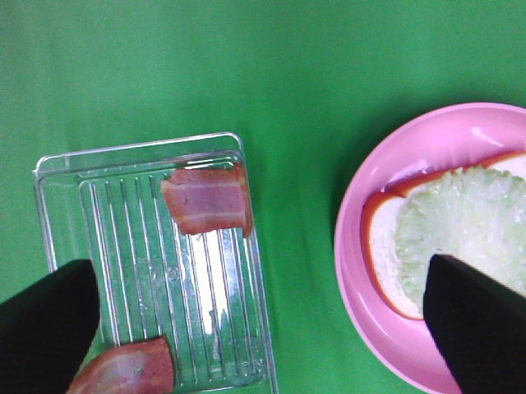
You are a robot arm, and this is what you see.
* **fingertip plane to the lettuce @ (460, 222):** 15.4 centimetres
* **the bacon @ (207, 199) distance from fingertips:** 18.6 centimetres
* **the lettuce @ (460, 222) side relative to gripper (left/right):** Right
